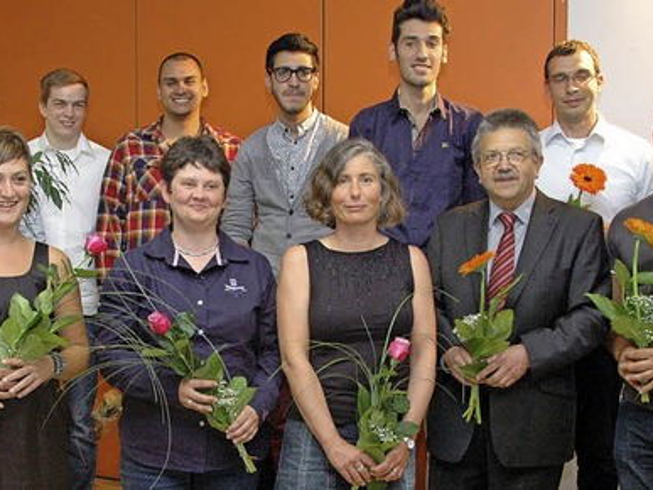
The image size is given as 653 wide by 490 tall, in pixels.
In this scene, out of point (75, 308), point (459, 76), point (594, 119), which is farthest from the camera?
point (459, 76)

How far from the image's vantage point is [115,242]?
403 cm

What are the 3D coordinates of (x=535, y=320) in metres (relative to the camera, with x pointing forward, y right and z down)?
(2.98, 0.60, 0.22)

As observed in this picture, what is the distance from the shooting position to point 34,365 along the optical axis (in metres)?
2.68

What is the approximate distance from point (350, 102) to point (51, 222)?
4.98ft

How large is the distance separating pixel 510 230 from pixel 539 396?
49cm

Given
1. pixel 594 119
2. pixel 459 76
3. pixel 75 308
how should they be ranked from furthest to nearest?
pixel 459 76, pixel 594 119, pixel 75 308

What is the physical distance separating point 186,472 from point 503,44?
253 cm

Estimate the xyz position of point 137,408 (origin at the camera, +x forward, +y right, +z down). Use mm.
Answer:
(2881, -535, 461)

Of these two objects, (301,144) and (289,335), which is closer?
(289,335)

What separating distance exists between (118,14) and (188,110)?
4.55 ft

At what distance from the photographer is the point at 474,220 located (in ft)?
10.2

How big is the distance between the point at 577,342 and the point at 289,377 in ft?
2.68

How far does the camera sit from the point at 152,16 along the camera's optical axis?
524 cm

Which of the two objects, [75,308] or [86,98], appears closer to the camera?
[75,308]

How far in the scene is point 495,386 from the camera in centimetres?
293

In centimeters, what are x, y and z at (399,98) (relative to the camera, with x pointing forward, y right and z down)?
(378, 26, -53)

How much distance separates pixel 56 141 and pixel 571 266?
232 cm

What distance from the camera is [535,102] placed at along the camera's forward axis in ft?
14.7

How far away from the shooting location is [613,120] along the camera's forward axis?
4.34 metres

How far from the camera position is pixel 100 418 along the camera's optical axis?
4035 mm

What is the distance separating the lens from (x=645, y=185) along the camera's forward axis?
148 inches

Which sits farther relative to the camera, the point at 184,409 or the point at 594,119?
the point at 594,119
